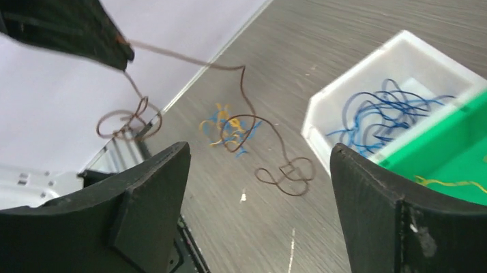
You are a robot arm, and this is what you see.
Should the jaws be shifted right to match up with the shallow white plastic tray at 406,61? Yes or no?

Yes

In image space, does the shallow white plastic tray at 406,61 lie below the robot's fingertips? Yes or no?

No

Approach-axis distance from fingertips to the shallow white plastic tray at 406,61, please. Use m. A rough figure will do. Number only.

0.21

